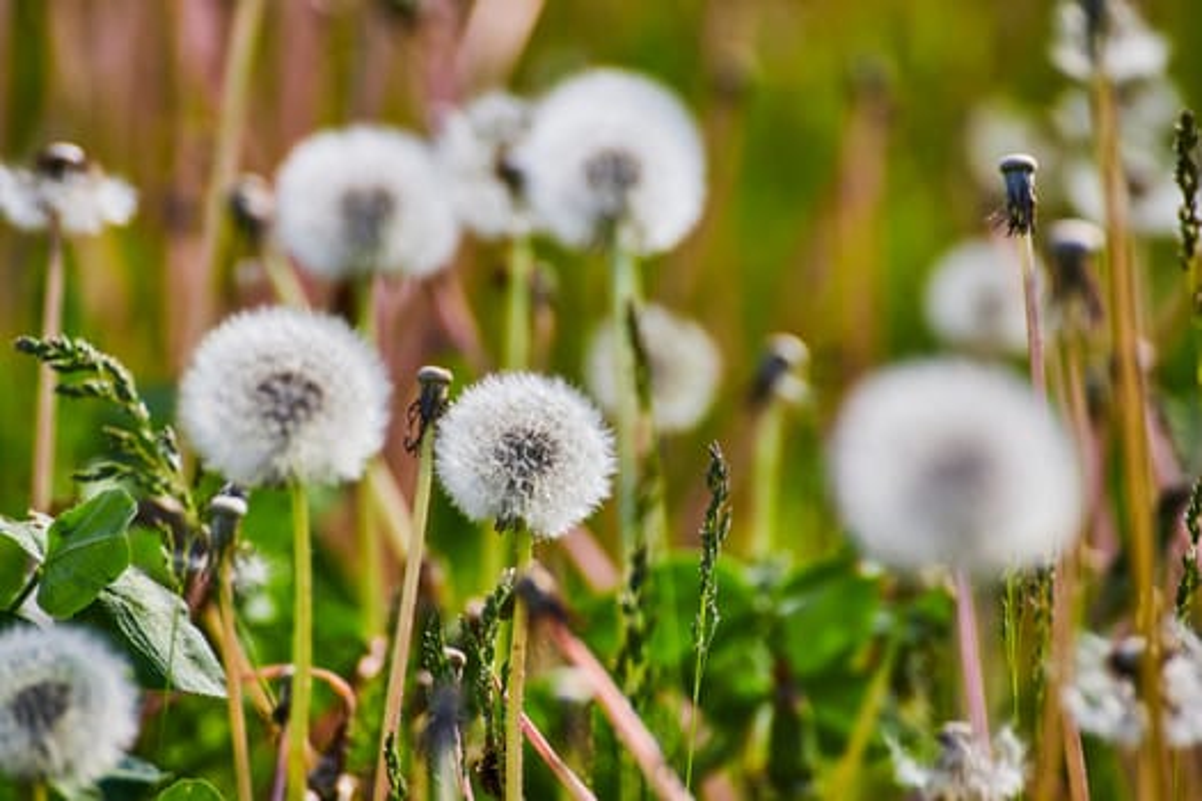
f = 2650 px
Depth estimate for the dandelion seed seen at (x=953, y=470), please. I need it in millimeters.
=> 442 millimeters
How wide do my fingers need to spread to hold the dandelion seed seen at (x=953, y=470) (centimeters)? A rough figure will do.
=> 4 centimeters
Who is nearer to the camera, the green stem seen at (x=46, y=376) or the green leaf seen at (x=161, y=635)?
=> the green leaf
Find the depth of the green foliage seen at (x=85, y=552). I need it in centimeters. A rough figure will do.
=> 52 centimeters
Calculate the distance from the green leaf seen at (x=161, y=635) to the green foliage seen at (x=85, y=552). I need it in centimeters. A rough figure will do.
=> 3 centimeters
